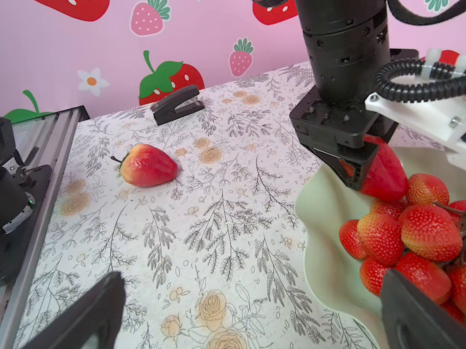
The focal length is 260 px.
Operator: how far sideways is the fruit bowl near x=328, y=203 from the tool tip
Measure in metres. Return JSON. Positive means right.
Robot: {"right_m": 0.083}
Operator: Along the gripper's forward direction, how far do the fingertips have left to the fruit bowl in metres? Return JSON.
Robot: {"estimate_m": 0.156}
